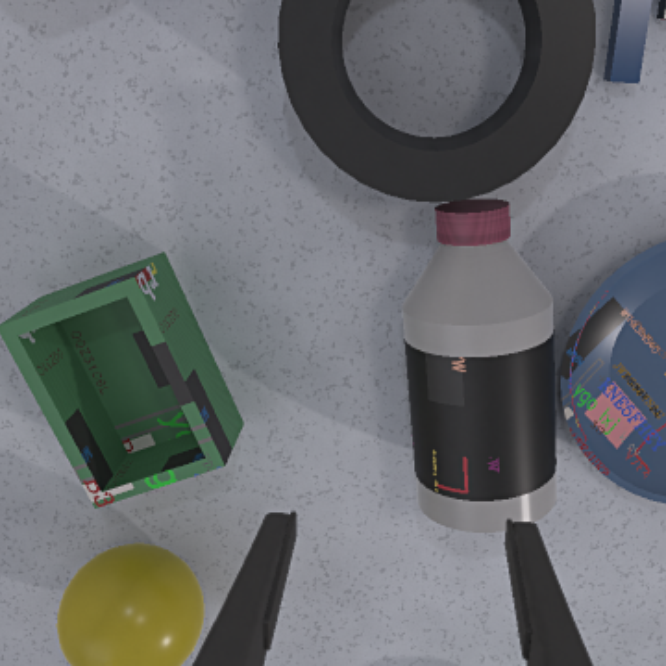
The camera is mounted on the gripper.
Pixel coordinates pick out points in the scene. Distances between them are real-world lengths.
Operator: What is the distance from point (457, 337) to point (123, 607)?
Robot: 7.6 inches
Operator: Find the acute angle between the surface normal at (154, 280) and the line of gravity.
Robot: 90 deg
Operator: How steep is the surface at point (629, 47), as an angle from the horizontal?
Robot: 0 deg
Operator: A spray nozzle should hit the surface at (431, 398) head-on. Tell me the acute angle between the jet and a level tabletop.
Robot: 46 deg
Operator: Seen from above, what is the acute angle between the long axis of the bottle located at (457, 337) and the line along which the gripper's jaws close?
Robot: 84 deg
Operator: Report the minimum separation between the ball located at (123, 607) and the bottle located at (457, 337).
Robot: 4.6 inches
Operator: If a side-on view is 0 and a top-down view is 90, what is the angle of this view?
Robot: 70 deg
